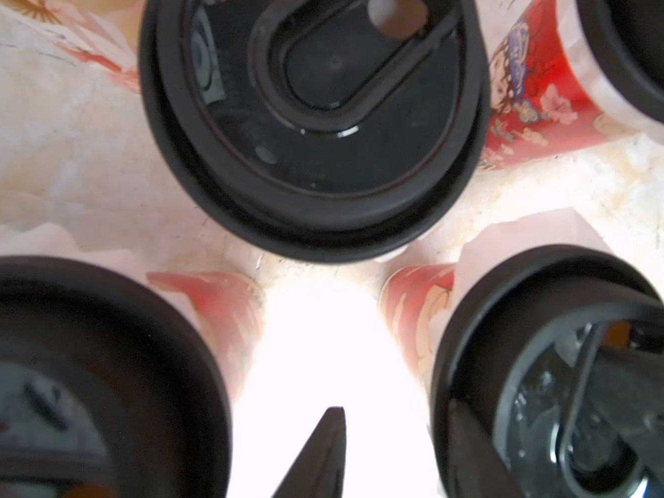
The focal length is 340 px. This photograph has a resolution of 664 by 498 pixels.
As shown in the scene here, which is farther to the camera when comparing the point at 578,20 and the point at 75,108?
the point at 75,108

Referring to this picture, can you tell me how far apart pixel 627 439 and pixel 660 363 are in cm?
2.2

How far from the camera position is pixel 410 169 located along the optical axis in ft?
0.252

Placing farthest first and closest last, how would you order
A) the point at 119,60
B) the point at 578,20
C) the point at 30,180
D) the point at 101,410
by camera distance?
1. the point at 30,180
2. the point at 119,60
3. the point at 578,20
4. the point at 101,410

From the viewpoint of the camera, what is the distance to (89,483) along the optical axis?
0.246ft

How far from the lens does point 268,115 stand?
7.5cm

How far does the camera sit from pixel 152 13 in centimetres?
8.0

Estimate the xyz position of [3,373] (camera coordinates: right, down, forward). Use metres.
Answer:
(-0.057, 0.020, 0.073)

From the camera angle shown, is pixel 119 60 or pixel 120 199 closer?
pixel 119 60

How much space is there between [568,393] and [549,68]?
0.118 metres

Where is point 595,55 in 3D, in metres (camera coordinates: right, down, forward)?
(0.088, -0.061, 0.096)

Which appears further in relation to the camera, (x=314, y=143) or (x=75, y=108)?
(x=75, y=108)

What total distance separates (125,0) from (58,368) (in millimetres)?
141

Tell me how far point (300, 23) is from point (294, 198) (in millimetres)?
37

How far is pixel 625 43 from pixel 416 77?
80mm

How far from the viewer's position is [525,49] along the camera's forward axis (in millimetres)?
135

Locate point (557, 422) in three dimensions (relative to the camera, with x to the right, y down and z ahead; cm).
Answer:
(5.8, 4.2, 7.9)

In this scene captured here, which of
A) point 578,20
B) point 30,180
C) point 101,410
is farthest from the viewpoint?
point 30,180

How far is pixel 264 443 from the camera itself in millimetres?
261

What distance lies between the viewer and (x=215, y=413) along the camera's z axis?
3.54 inches

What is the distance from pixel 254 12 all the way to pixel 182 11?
0.014 meters

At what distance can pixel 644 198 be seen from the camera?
27.0 centimetres

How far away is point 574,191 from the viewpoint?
0.267 meters
